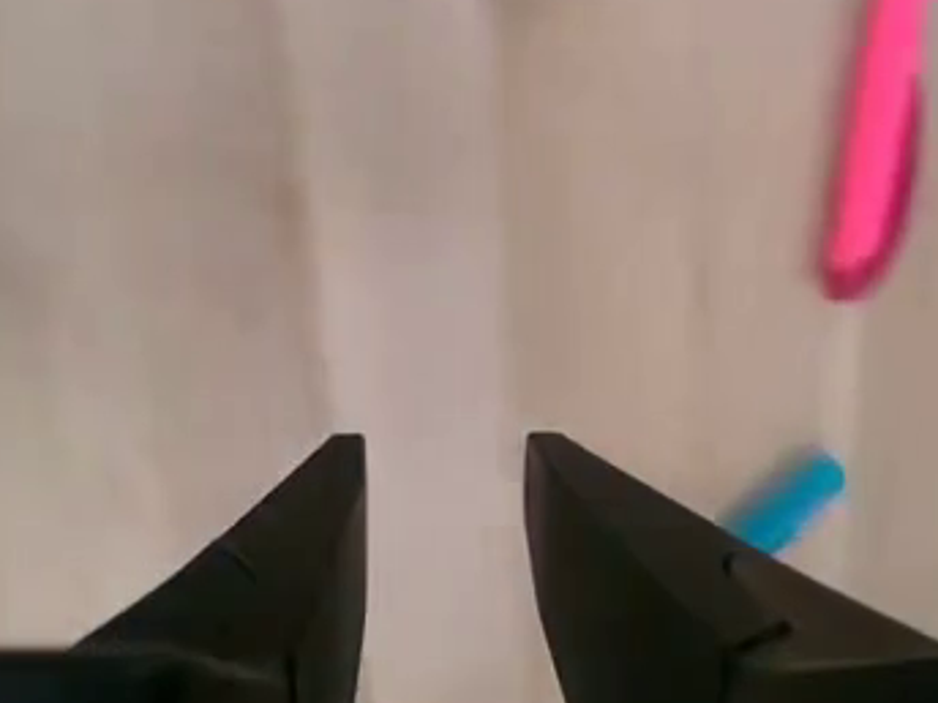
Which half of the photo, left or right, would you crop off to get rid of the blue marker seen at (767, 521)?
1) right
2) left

1

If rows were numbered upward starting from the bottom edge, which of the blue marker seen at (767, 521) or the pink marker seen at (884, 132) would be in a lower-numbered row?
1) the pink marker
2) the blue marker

2

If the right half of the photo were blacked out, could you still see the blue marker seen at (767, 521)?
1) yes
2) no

2

